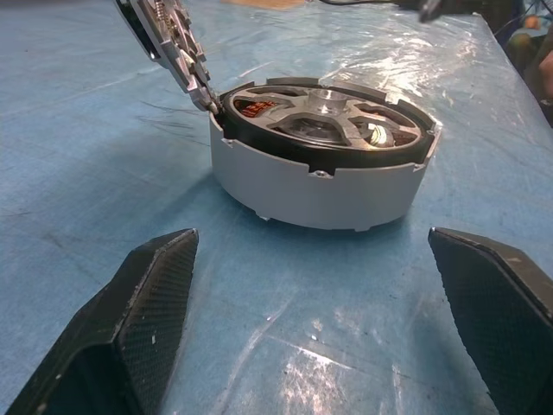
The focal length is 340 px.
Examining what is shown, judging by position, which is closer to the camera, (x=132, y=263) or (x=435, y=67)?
(x=132, y=263)

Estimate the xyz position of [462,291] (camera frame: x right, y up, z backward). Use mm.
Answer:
(47, -21, -86)

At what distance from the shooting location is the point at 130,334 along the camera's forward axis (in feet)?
0.198

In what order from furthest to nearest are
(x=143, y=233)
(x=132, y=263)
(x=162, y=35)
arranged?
(x=143, y=233)
(x=162, y=35)
(x=132, y=263)

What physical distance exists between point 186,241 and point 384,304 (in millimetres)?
65

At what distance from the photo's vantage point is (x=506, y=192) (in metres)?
0.169

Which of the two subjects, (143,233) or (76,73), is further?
(76,73)

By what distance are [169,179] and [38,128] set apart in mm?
92

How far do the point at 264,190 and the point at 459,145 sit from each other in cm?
15.1

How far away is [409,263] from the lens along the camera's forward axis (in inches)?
4.91

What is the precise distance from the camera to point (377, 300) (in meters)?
0.111

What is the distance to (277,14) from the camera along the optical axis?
53.1 centimetres

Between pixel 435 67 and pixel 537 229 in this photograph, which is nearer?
pixel 537 229

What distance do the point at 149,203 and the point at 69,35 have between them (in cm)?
32.0

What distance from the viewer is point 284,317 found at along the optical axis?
0.103 m

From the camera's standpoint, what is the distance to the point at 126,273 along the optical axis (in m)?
0.071

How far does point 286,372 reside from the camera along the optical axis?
0.296ft

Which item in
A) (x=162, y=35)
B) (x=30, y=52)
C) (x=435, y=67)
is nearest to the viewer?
(x=162, y=35)

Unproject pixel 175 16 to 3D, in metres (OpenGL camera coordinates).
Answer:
(-0.038, 0.071, -0.125)

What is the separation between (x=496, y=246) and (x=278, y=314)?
0.061m

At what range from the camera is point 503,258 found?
0.072 metres

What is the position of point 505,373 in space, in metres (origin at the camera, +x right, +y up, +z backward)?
(0.047, -0.034, -0.069)

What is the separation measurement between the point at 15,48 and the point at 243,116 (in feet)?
0.995
